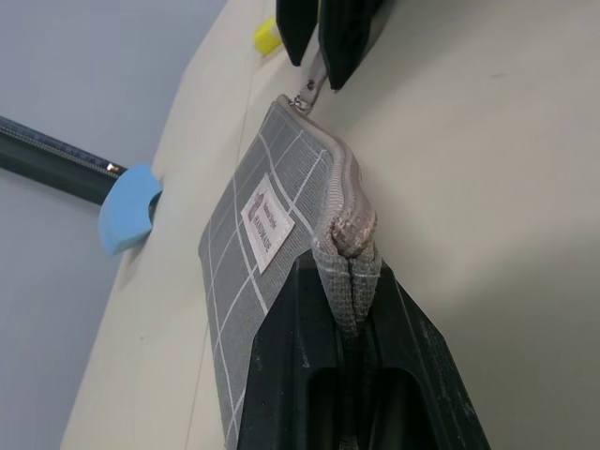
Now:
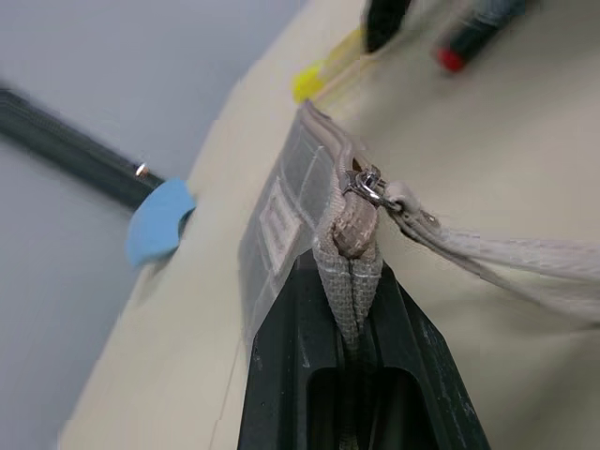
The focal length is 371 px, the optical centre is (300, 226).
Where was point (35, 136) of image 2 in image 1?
out of view
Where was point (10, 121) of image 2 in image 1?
out of view
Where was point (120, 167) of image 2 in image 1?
[79, 161]
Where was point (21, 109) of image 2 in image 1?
out of view
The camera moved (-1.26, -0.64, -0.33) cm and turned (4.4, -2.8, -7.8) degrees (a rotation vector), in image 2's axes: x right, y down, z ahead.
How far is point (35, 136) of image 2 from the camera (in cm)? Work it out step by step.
Same point in image 1: out of view, so can't triangulate
Estimated depth ≈ 69.2 cm
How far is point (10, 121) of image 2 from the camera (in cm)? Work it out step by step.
Same point in image 1: out of view, so can't triangulate
Estimated depth ≈ 67.2 cm
